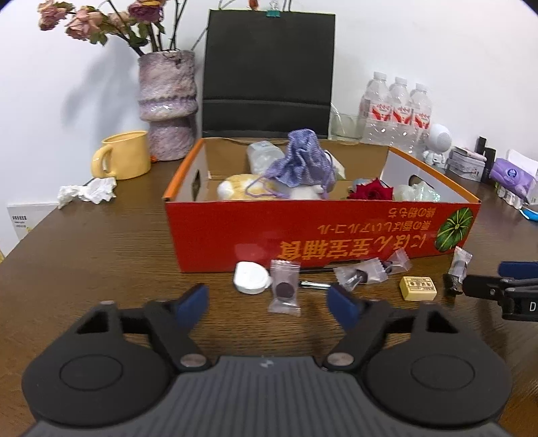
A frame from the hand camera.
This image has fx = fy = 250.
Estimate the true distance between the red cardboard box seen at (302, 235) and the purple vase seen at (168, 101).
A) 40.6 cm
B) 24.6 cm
A
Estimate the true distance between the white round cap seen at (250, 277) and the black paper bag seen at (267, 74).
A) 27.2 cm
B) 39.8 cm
B
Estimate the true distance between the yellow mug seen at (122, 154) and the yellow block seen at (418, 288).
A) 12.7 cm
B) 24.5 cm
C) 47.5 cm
C
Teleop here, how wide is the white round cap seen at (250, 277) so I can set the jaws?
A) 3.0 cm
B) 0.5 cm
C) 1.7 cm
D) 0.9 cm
A
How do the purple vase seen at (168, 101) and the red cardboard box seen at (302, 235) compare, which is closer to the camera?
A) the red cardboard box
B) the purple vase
A
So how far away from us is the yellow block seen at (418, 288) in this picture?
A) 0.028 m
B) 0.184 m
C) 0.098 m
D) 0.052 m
B
